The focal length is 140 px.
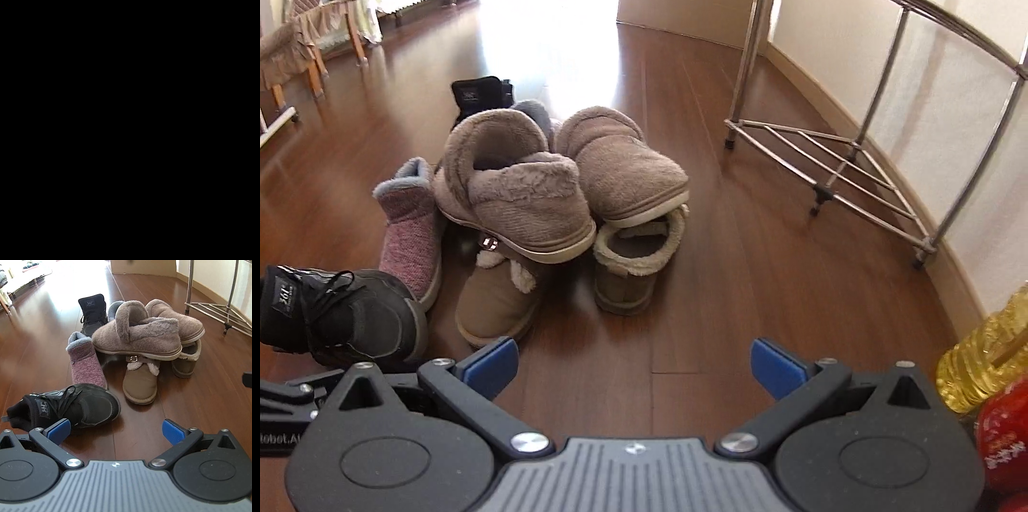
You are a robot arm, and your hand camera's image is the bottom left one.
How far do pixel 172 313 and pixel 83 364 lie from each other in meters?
0.306

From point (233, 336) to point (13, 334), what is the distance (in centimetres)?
137.5

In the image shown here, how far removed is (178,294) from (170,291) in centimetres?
7.1

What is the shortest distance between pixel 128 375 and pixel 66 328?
487 millimetres

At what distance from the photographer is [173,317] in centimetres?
38.4

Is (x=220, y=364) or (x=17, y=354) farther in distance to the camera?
(x=17, y=354)

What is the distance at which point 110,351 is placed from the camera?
40.8 centimetres

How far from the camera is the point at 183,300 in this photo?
821 mm

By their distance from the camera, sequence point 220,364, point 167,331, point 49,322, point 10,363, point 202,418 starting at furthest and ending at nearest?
point 49,322, point 10,363, point 220,364, point 202,418, point 167,331

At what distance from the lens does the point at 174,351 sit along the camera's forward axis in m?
0.334

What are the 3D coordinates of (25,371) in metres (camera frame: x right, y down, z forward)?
(-0.433, -0.062, 0.516)

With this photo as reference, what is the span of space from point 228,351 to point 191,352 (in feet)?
0.901

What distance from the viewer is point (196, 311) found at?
2.365 ft

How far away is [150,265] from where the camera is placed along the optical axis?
3.944 ft

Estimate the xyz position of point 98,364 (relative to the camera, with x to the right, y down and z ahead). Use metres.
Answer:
(-0.079, -0.062, 0.412)

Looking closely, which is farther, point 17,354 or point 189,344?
point 17,354

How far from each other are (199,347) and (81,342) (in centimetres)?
36.0

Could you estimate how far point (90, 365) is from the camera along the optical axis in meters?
0.394

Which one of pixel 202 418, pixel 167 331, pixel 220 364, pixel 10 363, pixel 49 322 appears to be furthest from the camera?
pixel 49 322

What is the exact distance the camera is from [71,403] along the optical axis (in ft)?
0.981

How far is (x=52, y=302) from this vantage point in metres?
0.977

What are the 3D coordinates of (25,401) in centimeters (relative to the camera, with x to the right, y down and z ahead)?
(-18.9, 2.9, 22.8)

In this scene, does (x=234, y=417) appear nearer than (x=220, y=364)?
Yes
